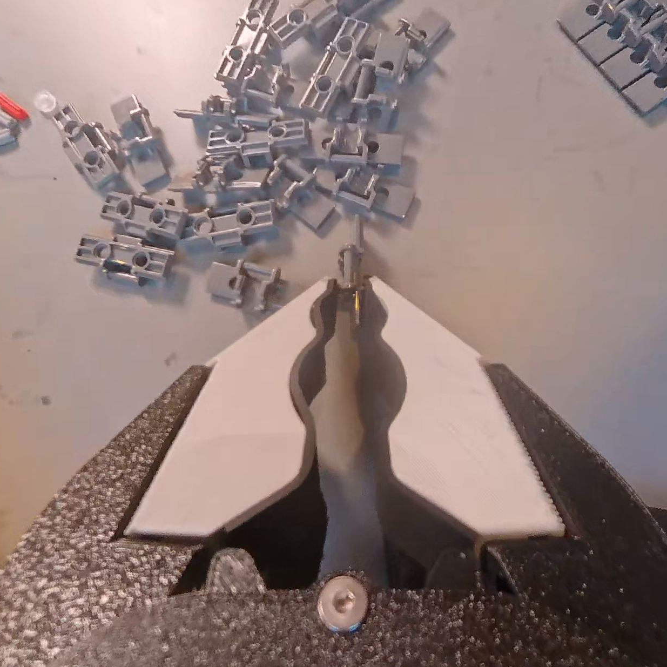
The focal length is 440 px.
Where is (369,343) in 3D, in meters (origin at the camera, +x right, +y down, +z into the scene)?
(0.014, 0.004, 0.152)

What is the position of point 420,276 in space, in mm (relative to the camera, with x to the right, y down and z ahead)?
(32, -20, 152)

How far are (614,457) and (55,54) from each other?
26.7 centimetres

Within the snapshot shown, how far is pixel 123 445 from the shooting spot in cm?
8.0

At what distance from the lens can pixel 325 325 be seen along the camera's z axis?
0.12 meters

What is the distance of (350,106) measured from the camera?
0.16 m

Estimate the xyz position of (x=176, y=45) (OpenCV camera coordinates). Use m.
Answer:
(-0.064, -0.119, 0.181)

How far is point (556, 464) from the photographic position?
73mm

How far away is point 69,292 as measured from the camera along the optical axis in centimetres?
17.5

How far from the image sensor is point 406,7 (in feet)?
0.54

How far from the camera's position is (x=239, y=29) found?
171 mm

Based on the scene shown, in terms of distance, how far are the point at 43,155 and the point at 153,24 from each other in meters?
0.07

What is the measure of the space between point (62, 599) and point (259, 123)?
15.2cm

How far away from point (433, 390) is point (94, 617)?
65mm

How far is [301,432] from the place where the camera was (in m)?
0.08

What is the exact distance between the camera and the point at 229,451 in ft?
0.26
